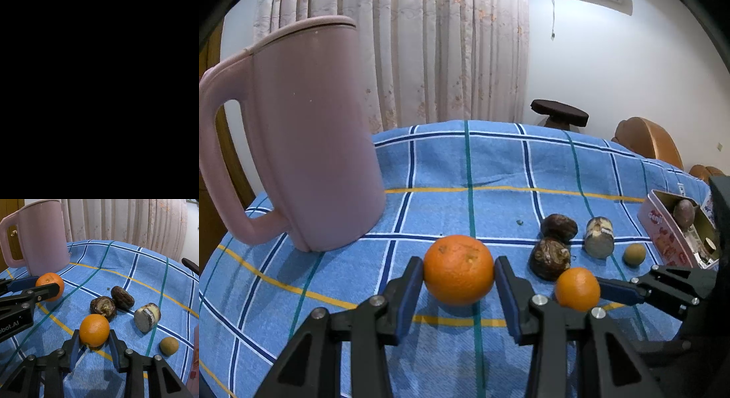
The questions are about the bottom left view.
- Check whether the small orange at pixel (94, 330) measures more than 5 cm from side to side.
Options: No | Yes
- No
- Depth to the small orange at pixel (94, 330), please.
Options: 15.5 cm | 10.0 cm | 6.4 cm | 24.1 cm
- 10.0 cm
